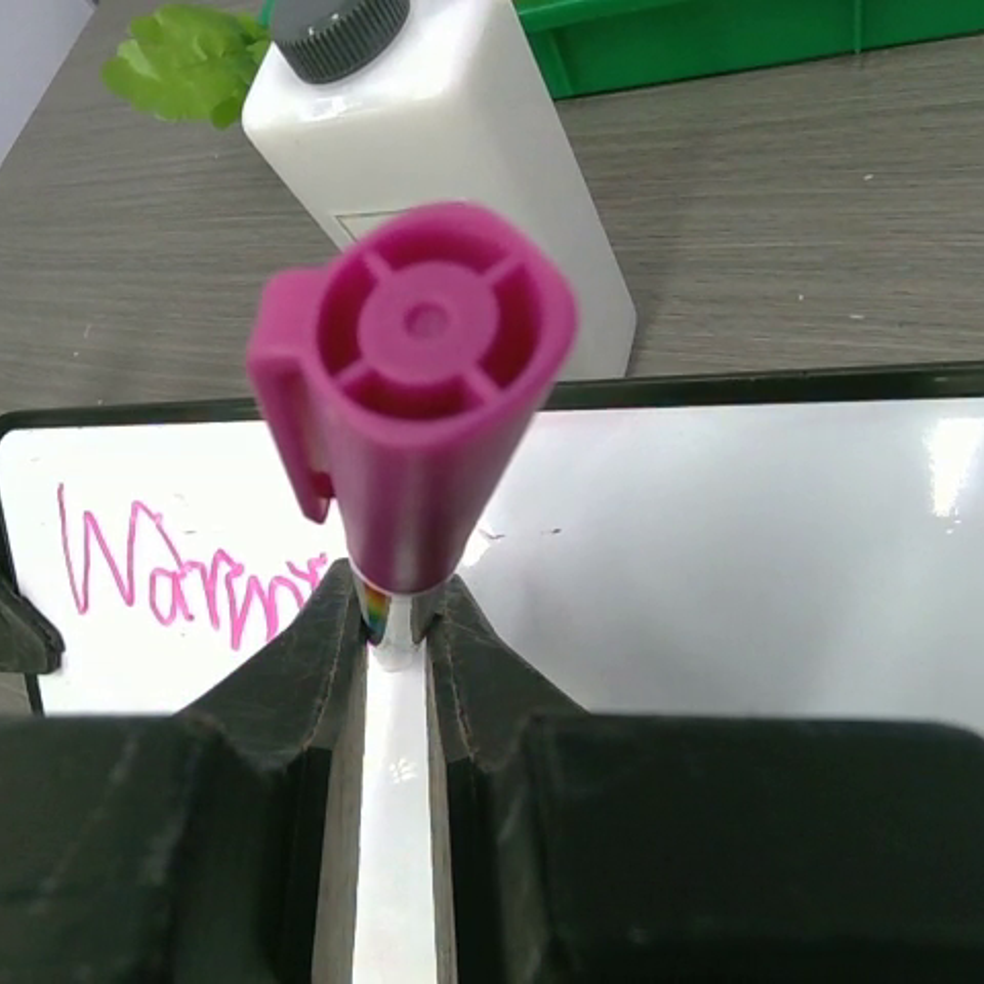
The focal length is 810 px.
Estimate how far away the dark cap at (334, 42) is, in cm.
20.4
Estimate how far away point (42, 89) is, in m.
0.754
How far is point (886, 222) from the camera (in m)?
0.295
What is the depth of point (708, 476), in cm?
14.9
